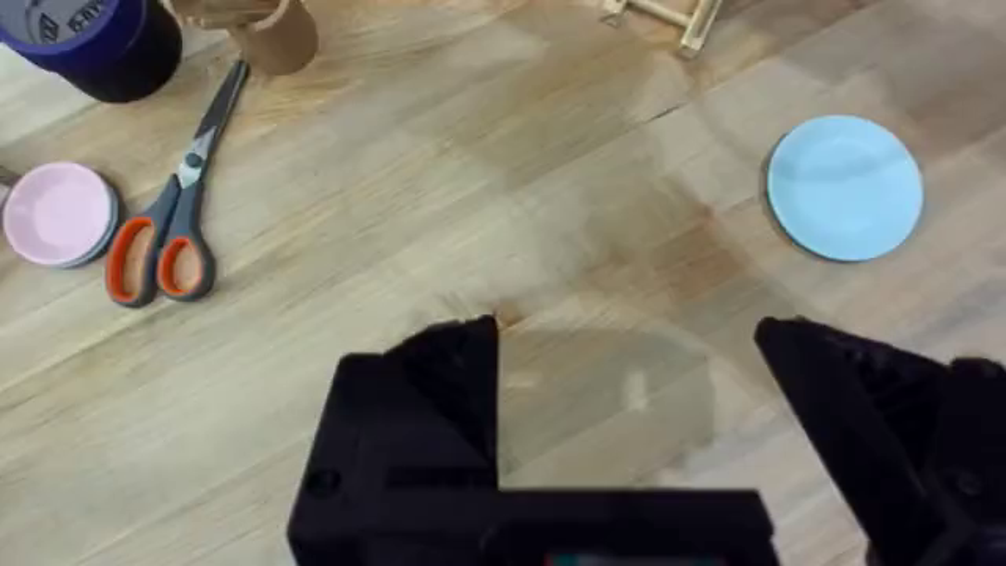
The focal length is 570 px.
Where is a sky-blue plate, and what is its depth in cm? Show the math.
Location: (843, 167)
Edge pixels: (767, 188), (921, 188)
Span in pixels = 921 − 767 = 154 px
Real span ≈ 11.5 cm
Distance = focal length × real span ÷ span in pixels = 570 × 11.5 ÷ 154 = 42.6 cm
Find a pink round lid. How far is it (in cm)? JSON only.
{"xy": [57, 211], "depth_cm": 43.5}
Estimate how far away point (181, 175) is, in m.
0.439
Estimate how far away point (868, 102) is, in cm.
45.1
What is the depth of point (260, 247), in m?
0.438
